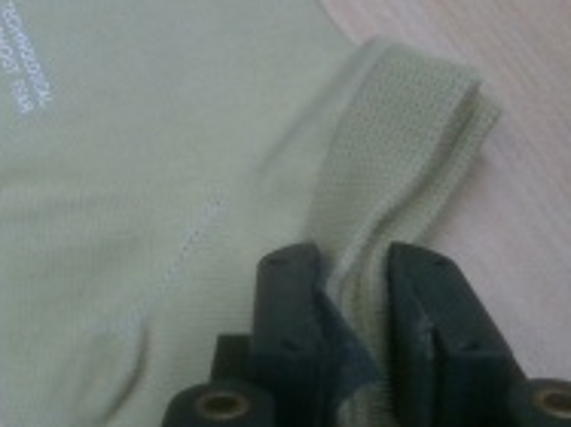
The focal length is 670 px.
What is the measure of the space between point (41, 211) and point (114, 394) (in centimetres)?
4.1

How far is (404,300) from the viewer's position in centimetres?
8.4

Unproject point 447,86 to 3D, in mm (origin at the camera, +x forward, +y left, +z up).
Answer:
(107, -26, 20)

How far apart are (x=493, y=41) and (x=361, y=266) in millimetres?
69

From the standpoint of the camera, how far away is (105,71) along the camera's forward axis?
14.5 centimetres

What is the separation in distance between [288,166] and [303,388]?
0.184 feet

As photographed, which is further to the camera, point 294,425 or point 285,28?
point 285,28

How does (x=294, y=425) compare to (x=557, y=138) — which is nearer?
(x=294, y=425)

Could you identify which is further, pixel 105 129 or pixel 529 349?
pixel 105 129

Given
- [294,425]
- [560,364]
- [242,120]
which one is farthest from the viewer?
[242,120]

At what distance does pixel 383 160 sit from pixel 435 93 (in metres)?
0.014

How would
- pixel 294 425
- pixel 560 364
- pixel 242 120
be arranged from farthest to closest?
pixel 242 120 > pixel 560 364 > pixel 294 425

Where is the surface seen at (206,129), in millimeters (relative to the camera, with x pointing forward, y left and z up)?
(137, 16, 17)

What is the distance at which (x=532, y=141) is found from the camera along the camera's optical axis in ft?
0.427

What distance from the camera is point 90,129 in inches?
5.49

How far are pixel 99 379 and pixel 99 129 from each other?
0.052 m

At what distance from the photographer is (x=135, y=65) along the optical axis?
0.145 meters

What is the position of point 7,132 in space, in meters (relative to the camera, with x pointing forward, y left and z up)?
(0.141, 0.058, 0.017)

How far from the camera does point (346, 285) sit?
0.312ft

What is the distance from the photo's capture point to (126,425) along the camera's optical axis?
0.113 metres

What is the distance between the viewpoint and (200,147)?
13.6 cm

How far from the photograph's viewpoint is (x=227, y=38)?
0.479 feet
